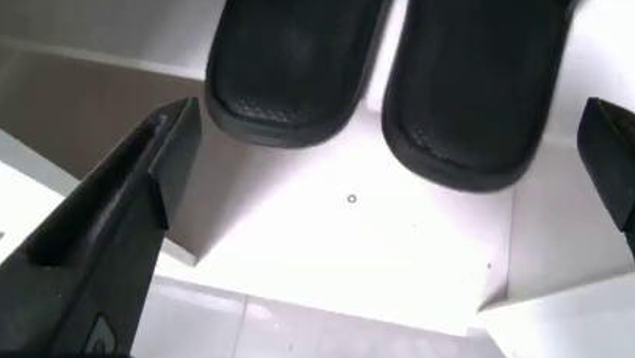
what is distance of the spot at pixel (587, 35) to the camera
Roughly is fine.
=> 9 inches
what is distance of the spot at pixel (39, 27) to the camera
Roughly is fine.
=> 10 inches
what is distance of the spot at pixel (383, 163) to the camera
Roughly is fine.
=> 16 inches
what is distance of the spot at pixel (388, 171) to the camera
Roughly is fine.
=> 16 inches
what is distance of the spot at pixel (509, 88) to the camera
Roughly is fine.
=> 8 inches
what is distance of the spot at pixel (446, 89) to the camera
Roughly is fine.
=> 8 inches
